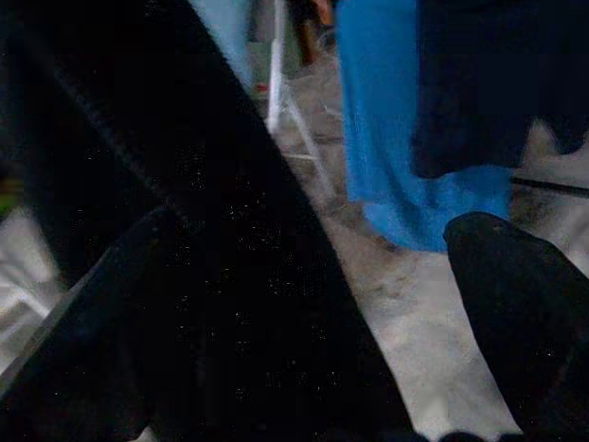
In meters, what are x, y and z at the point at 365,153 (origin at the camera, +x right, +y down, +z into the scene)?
(0.140, -0.134, 0.759)

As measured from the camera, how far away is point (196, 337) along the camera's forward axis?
0.282 feet

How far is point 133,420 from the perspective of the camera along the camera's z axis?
6.2 cm

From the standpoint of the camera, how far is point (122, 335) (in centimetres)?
6.1

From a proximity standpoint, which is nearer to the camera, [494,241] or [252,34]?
[494,241]

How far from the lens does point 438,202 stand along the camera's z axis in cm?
79.7

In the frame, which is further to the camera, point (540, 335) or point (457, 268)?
point (457, 268)

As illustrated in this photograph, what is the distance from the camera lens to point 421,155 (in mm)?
672

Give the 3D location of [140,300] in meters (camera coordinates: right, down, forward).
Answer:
(-0.027, 0.014, 0.067)

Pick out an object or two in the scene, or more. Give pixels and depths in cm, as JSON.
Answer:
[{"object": "cloth", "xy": [184, 258], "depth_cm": 8.4}]

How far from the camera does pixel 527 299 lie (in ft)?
0.224

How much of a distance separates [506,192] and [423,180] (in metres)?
0.185

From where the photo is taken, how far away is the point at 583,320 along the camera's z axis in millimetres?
59

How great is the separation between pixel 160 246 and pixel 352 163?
72.9cm

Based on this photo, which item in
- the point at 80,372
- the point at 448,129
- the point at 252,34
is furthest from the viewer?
the point at 252,34

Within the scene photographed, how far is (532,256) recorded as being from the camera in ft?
0.235

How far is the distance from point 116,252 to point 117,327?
0.056 ft

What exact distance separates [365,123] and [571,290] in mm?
702
